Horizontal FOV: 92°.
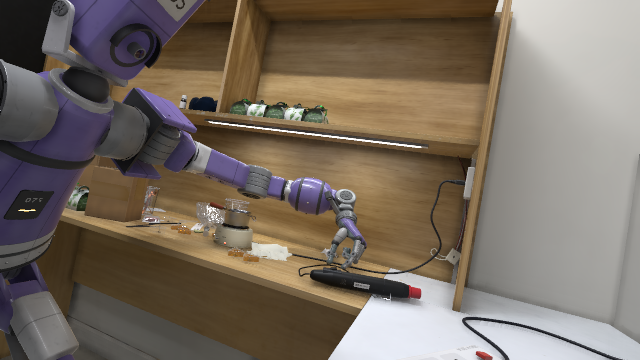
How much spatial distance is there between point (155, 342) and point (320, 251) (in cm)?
93.3

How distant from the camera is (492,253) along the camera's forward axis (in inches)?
39.14

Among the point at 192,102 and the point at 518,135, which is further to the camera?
the point at 192,102

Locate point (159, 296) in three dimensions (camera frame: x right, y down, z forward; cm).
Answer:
(-71.6, 51.9, 137.6)

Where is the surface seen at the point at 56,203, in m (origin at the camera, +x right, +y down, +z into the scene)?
(-0.541, 0.048, 0.634)

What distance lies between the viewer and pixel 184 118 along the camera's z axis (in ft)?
2.493

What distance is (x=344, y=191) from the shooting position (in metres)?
0.973

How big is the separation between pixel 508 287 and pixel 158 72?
1739mm

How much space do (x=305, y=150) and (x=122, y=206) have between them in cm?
66.0

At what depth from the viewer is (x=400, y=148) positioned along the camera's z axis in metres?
1.073

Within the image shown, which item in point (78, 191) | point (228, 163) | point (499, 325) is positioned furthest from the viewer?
point (78, 191)

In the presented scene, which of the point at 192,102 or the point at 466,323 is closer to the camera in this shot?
the point at 466,323

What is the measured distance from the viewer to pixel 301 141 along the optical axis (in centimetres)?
123.6

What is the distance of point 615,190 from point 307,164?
38.26 inches

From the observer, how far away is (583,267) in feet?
2.994

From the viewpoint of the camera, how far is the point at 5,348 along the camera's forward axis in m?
1.362

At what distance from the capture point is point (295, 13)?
124.3 centimetres

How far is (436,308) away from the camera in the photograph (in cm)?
71.9

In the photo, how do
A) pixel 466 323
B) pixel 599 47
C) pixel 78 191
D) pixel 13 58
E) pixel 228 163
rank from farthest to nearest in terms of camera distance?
pixel 13 58, pixel 78 191, pixel 599 47, pixel 228 163, pixel 466 323

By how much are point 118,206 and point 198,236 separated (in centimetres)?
27.9

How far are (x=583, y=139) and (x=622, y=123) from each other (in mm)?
105

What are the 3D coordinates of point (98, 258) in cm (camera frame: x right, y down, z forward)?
(-109.3, 38.8, 152.4)

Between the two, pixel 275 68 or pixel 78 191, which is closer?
pixel 78 191
